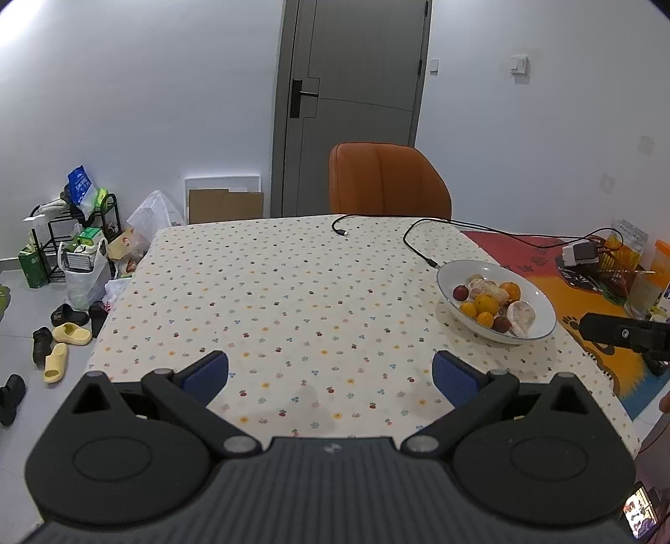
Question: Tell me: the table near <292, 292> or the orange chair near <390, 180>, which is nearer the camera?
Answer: table

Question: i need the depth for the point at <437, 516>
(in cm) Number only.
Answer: 3.8

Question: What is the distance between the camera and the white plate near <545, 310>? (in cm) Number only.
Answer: 41.8

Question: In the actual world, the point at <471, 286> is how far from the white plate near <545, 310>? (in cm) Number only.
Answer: 13.5

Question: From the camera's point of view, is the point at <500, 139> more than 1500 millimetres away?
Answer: no

